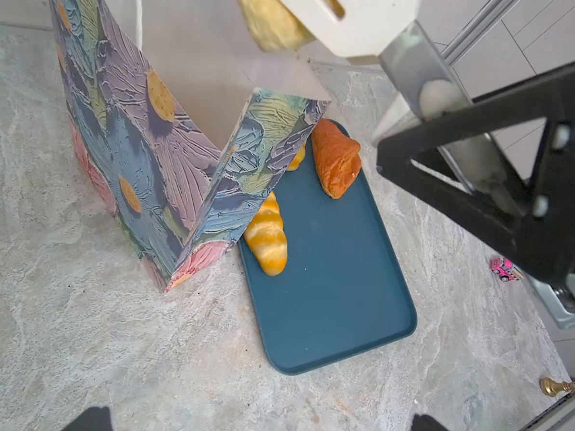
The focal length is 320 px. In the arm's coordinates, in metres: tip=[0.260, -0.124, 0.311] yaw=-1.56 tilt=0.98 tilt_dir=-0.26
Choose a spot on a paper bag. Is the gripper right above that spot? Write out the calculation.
Paper bag: pixel (135, 145)
Spot straight below the gripper: (152, 417)
Error right in the picture ≈ -0.054 m
Error up in the picture ≈ 0.171 m
Picture right, in the arm's axes = (cos(yaw), sin(yaw)) = (cos(-1.56), sin(-1.56)) = (0.011, -1.000)
Picture up, in the arm's axes = (-sin(yaw), cos(yaw)) = (1.000, 0.011)
Move = error right × picture right + error up × picture up = -0.054 × (0.011, -1.000) + 0.171 × (1.000, 0.011) = (0.170, 0.056) m
Target = tip + move = (0.260, -0.124) + (0.170, 0.056) = (0.430, -0.068) m
Distance to move = √(0.170² + 0.056²) = 0.179 m
Lined up (within 0.02 m)? 0.179 ≥ 0.02, so no
